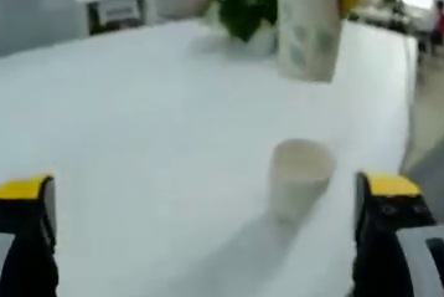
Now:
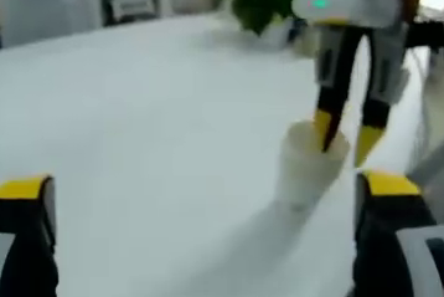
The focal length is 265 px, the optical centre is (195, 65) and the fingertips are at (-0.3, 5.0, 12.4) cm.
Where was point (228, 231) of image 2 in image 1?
[222, 242]
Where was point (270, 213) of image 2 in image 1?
[262, 224]
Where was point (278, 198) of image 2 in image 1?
[270, 209]
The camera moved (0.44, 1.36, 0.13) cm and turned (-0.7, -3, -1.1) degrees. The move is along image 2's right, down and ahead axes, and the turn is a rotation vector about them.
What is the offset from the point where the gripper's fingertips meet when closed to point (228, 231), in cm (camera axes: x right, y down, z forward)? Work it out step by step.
In image 1: (222, 242)
Lens distortion: too large to triangulate
Depth ≈ 26.1 cm
Right of the camera ≈ 3.9 cm
Down from the camera ≈ 19.2 cm
Offset = (right, down, depth) − fingertips = (3.9, 19.2, 26.1) − (-0.3, 5.0, 12.4) = (4.2, 14.2, 13.7) cm
Is that point where the fingertips would close? no
